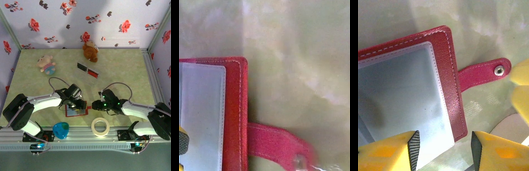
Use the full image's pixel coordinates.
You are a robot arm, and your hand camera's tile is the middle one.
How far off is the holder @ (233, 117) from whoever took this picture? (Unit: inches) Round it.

Estimated at 5 inches.

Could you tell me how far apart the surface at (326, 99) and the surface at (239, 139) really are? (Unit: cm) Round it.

Estimated: 6 centimeters.

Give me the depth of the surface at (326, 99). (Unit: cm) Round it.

It's roughly 11 centimeters from the lens.

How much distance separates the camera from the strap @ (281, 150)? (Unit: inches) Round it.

Close to 5 inches.

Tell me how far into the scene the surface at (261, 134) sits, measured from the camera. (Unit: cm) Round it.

The camera is 13 centimeters from the surface at (261, 134).

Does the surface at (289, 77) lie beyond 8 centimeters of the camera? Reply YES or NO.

YES

